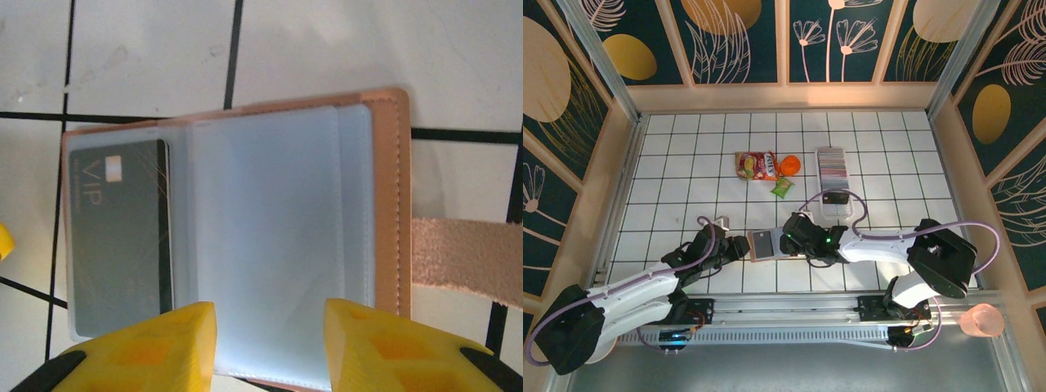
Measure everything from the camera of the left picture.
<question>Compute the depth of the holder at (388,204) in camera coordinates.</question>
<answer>4.1 inches</answer>
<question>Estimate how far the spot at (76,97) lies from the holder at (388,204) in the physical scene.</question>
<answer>6.3 inches</answer>
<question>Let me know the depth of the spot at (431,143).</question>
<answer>4.0 inches</answer>
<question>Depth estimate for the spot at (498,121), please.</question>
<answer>3.7 inches</answer>
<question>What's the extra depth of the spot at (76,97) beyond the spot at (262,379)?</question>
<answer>1.8 inches</answer>
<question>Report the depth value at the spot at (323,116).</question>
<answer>4.3 inches</answer>
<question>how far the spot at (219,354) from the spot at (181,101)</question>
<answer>4.1 inches</answer>
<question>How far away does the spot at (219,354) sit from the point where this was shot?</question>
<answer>4.9 inches</answer>
